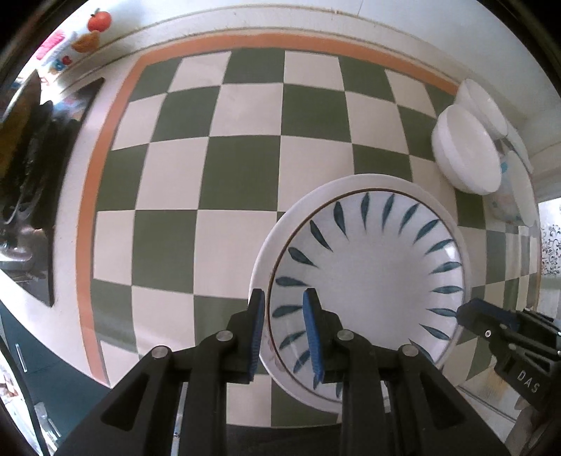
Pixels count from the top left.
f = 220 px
Along the viewing direction, how far away is the spot at pixel (221, 229)? Round it.
0.19 m
Depth difference? the spot at pixel (273, 114) vs. the spot at pixel (371, 181). Round it.
0.05 m
Range to the spot at pixel (344, 143)? Round it.
0.20 m
So which is further, the spot at pixel (324, 126) or the spot at pixel (395, 311)?
the spot at pixel (324, 126)
